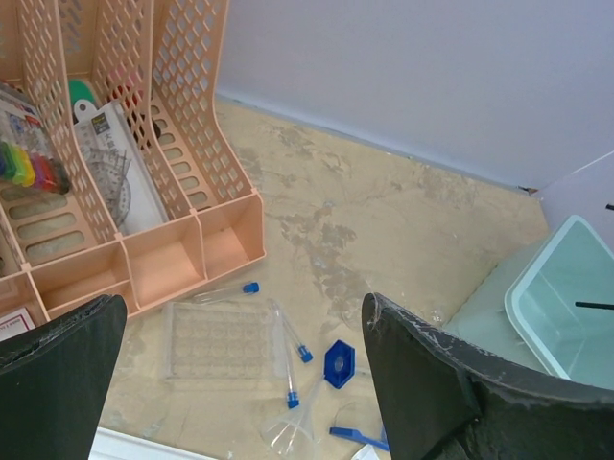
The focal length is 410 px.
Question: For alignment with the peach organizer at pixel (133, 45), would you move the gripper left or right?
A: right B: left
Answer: B

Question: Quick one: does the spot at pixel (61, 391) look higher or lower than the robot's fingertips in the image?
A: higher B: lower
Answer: B

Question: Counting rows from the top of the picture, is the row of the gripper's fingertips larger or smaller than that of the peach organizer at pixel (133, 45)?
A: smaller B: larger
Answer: B

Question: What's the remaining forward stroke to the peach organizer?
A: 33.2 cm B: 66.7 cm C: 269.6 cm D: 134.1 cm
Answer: A

